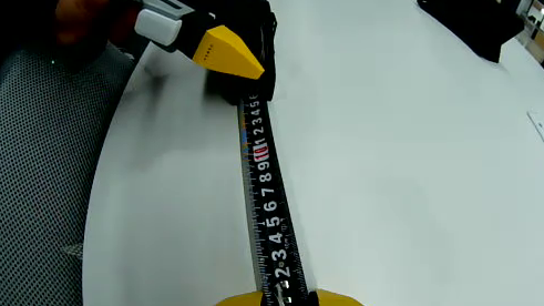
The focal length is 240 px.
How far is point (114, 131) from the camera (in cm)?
19.1
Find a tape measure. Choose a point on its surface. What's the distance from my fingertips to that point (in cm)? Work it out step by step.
Where the fingertips would meet: pixel (296, 282), depth ≈ 12.5 cm
Tape measure: pixel (276, 253), depth ≈ 11.6 cm
Ahead = object depth - fingertip depth = 11.6 - 12.5 = -0.9 cm
Right of the fingertips ≈ -1.1 cm
Down from the fingertips ≈ -2.1 cm
Distance = √(ahead² + right² + down²) = √((-0.9)² + (-1.1)² + (-2.1)²) = 2.5 cm
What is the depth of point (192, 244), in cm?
14.1
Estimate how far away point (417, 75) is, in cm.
22.7
